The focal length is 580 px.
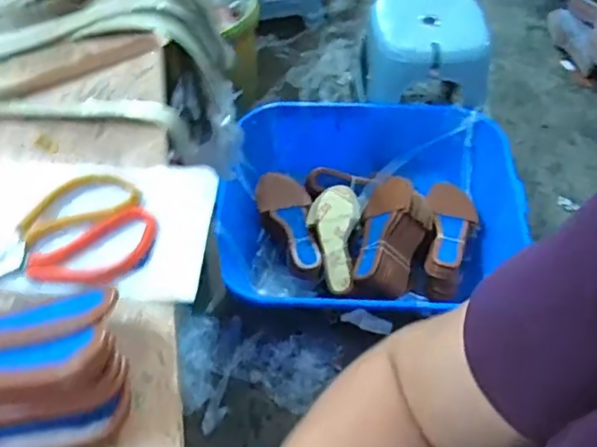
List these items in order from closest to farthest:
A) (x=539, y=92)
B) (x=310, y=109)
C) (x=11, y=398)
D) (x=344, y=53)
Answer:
1. (x=11, y=398)
2. (x=310, y=109)
3. (x=539, y=92)
4. (x=344, y=53)

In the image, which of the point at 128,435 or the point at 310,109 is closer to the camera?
the point at 128,435

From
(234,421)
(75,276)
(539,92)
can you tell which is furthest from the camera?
(539,92)

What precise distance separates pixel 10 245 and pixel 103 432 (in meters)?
0.18

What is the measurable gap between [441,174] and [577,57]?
570mm

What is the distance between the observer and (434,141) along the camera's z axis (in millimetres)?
1294

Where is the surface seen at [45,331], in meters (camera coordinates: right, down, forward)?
(-0.166, 0.071, 0.384)

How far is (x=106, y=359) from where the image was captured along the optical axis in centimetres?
37.6

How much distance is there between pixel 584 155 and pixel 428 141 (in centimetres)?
42.4

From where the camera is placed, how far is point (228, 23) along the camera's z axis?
4.627ft

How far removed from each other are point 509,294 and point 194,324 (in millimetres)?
900

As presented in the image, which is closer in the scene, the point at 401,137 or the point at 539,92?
the point at 401,137

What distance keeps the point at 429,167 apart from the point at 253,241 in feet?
1.46

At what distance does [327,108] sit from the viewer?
1301 millimetres

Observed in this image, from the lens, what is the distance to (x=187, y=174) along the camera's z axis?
50.6 cm

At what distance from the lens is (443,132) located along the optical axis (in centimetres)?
128.3

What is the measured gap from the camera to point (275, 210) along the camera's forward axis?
3.966 ft

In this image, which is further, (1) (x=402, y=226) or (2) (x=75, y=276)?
(1) (x=402, y=226)

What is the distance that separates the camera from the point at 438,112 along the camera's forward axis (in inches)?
50.50

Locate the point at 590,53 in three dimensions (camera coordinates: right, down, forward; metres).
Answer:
(0.737, -0.430, 1.461)

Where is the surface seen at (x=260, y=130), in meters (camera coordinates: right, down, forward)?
(-0.085, -0.207, 1.284)

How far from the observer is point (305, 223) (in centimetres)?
119.5

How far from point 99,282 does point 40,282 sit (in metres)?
0.04
